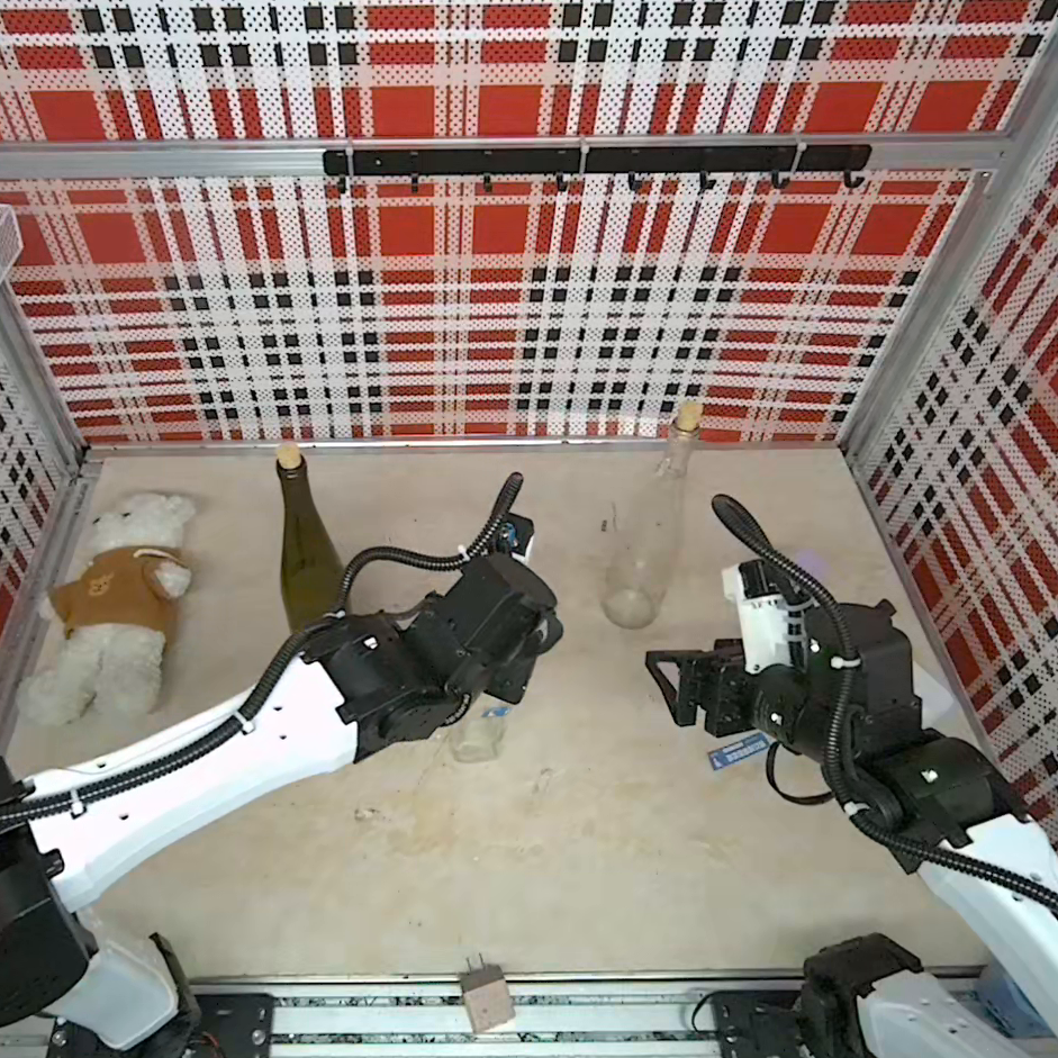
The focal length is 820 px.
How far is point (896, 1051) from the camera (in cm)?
60.6
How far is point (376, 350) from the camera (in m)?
1.16
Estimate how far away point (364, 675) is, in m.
0.51
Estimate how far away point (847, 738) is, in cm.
56.1
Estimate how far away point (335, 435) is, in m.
1.29
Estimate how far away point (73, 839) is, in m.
0.42
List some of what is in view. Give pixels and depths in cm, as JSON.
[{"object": "small beige plug adapter", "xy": [488, 1001], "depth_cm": 75.3}]
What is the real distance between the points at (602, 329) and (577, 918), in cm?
74.3
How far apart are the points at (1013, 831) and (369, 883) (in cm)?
56.9
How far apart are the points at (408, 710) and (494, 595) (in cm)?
9.2
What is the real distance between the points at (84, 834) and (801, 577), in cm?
45.8
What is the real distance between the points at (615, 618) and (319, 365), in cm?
54.4
